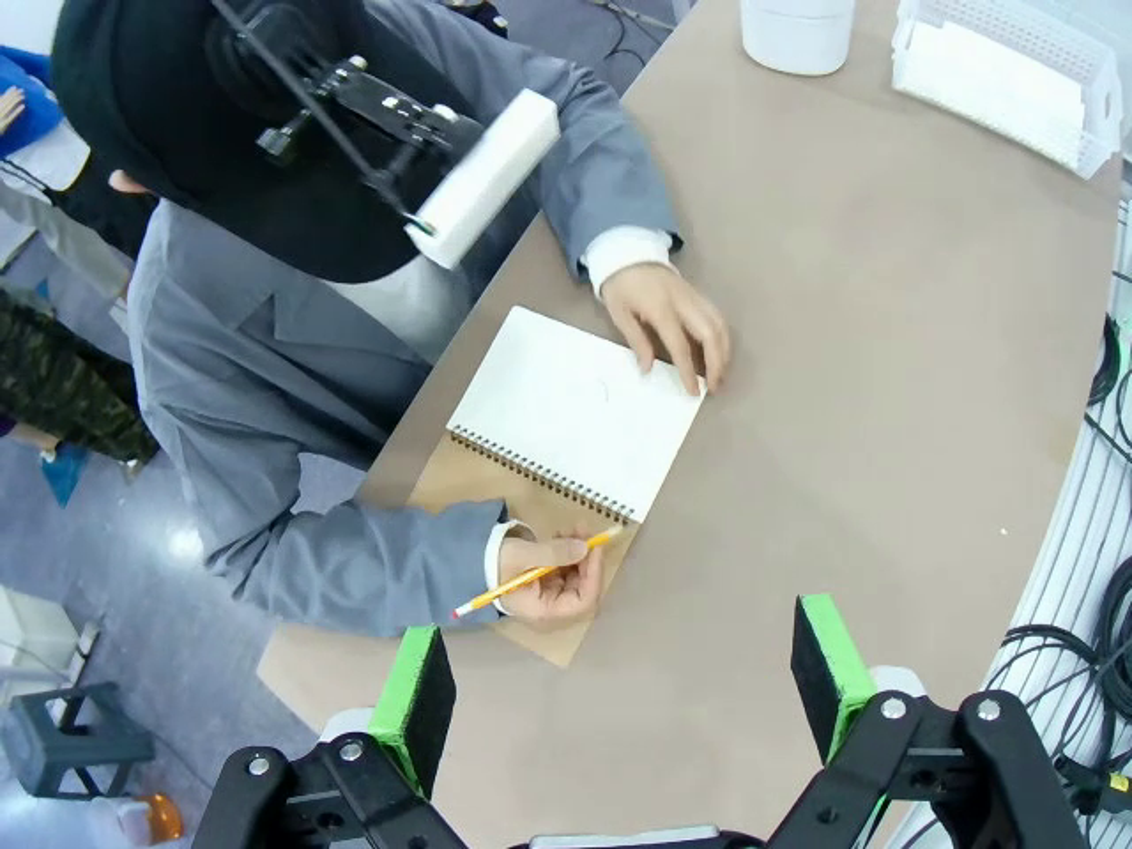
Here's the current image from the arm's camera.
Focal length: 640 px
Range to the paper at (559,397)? Roughly 23.3 inches from the viewpoint.
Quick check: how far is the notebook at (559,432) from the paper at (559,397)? That's roughly 1.3 inches.
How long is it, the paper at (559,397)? I'd guess 8.0 inches.
